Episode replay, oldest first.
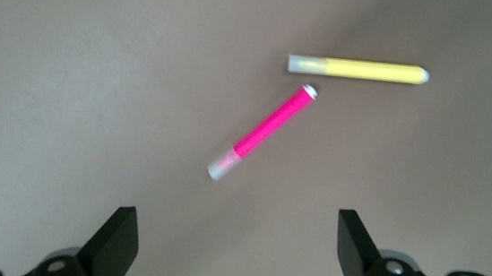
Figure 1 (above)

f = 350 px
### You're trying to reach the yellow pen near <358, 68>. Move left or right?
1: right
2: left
1

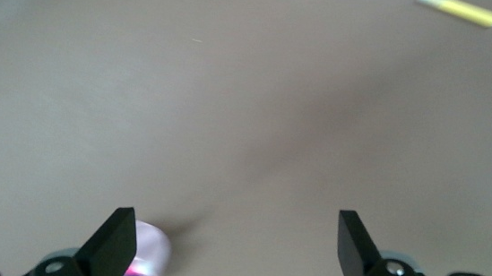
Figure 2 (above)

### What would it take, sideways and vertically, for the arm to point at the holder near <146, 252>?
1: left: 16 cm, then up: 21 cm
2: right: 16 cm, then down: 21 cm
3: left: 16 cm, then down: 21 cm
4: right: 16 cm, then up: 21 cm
3

